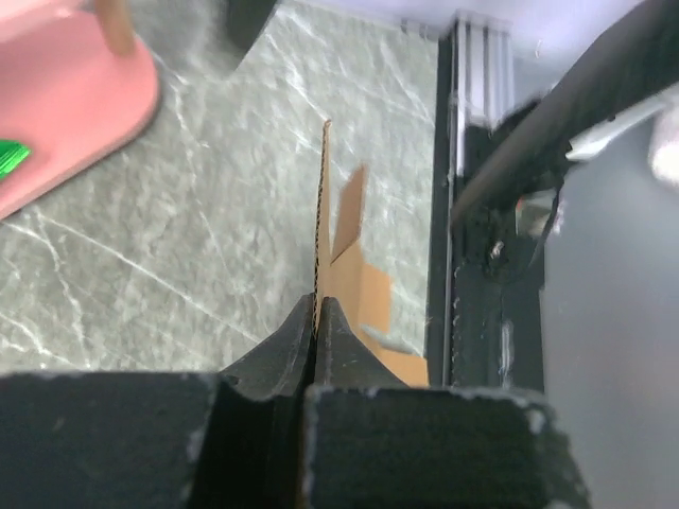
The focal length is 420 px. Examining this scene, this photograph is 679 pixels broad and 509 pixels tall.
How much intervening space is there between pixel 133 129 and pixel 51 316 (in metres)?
0.203

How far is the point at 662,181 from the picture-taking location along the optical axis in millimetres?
630

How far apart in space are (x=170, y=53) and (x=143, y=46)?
0.138 ft

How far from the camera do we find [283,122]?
0.506 metres

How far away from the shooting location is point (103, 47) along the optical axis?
0.449 metres

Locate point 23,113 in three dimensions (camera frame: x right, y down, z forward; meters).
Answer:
(-0.310, -0.141, 0.405)

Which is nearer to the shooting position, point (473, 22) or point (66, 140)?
point (66, 140)

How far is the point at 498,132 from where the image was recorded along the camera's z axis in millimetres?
447

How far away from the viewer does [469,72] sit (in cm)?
60.3

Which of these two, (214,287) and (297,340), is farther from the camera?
(214,287)

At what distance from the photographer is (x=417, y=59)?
0.591 meters

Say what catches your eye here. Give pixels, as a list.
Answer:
- sheet [337,266]

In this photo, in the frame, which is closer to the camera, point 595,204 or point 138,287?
point 138,287

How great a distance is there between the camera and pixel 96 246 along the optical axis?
412 millimetres

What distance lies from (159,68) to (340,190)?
259mm

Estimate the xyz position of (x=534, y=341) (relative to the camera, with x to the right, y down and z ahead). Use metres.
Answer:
(0.233, 0.101, 0.490)

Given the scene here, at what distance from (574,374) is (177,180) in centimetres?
51.1

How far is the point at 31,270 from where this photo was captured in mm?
391
